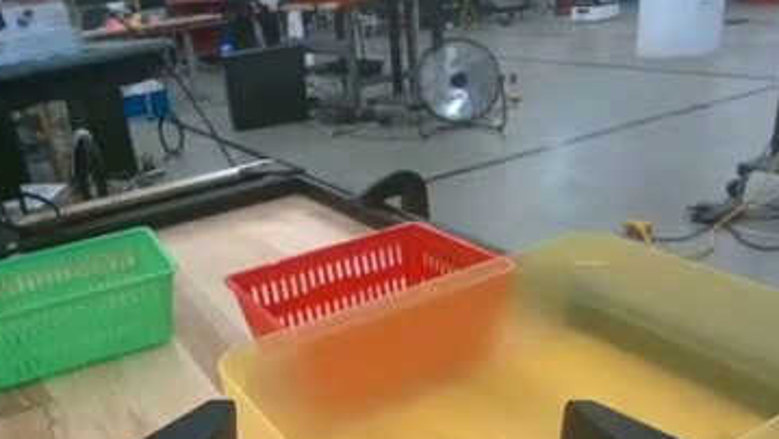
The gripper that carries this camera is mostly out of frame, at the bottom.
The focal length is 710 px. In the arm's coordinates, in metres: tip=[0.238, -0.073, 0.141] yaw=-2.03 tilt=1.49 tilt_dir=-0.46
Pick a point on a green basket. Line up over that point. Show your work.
Green basket: at (55, 309)
Where the gripper would land: below the picture
Error right in the picture ≈ -0.202 m
Error up in the picture ≈ 0.324 m
Picture right, in the arm's axes = (cos(yaw), sin(yaw)) = (cos(-2.03), sin(-2.03)) = (-0.443, -0.896)
Picture up, in the arm's axes = (-sin(yaw), cos(yaw)) = (0.896, -0.443)
Move = error right * picture right + error up * picture up = -0.202 * (-0.443, -0.896) + 0.324 * (0.896, -0.443) = (0.380, 0.037) m
Goal = tip + move = (0.238, -0.073) + (0.380, 0.037) = (0.618, -0.036) m
Length of the move = sqrt(0.380^2 + 0.037^2) = 0.382 m
Lined up before moving (within 0.02 m)? 0.382 >= 0.02, so no
